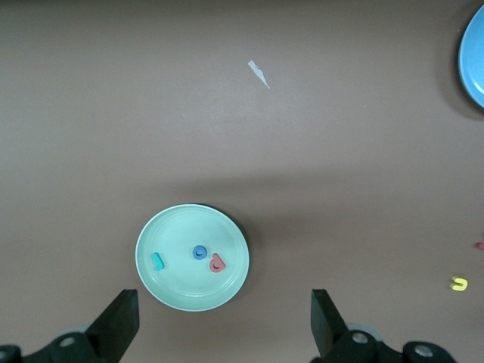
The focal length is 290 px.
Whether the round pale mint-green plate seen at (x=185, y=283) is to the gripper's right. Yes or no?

no

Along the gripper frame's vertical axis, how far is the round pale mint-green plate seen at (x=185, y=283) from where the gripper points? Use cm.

down by 15.2

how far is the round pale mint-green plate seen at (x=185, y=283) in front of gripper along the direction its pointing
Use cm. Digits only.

36.1

